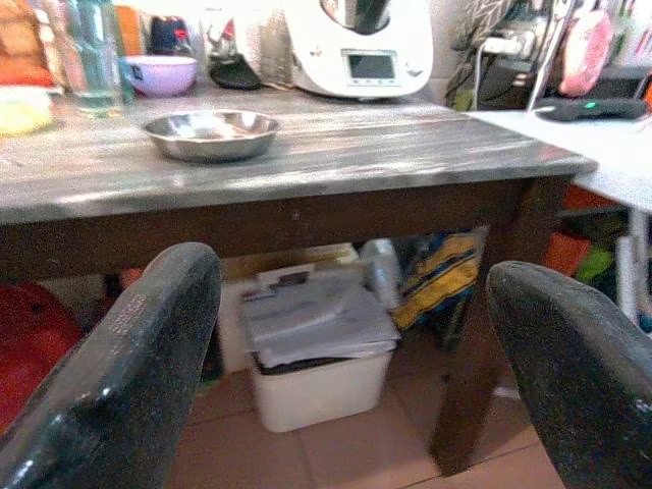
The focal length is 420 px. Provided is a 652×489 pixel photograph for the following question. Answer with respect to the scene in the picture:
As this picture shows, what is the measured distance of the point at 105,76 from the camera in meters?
0.592

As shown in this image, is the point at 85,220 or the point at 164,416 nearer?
the point at 164,416

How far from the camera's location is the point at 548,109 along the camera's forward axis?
781 millimetres

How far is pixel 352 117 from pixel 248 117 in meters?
0.222

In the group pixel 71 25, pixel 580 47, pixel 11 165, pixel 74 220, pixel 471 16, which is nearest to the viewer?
pixel 74 220

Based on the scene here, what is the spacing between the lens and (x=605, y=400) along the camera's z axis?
63mm

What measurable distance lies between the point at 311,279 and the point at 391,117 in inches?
18.07

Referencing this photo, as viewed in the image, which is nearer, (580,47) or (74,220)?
(74,220)

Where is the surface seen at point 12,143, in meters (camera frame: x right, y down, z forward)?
(-0.380, -0.119, 0.491)

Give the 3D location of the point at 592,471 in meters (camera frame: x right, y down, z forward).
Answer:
(0.043, 0.037, 0.067)

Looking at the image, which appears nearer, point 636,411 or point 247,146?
point 636,411

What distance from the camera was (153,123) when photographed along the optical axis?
47.3 cm

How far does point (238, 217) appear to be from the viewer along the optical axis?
1.329 ft

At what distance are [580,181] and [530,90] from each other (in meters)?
0.418

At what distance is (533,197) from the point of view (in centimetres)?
55.3

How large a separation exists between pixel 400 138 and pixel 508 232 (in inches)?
8.16

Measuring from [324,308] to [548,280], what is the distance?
2.827 ft

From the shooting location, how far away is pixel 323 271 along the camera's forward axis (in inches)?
40.68

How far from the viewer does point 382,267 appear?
1058 mm

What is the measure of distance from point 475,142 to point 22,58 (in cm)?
80.0

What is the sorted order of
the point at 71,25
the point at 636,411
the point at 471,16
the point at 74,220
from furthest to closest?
the point at 471,16 > the point at 71,25 > the point at 74,220 > the point at 636,411

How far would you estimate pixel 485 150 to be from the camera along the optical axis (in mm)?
531

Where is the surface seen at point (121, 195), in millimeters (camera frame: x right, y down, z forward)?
(-185, -42, 366)
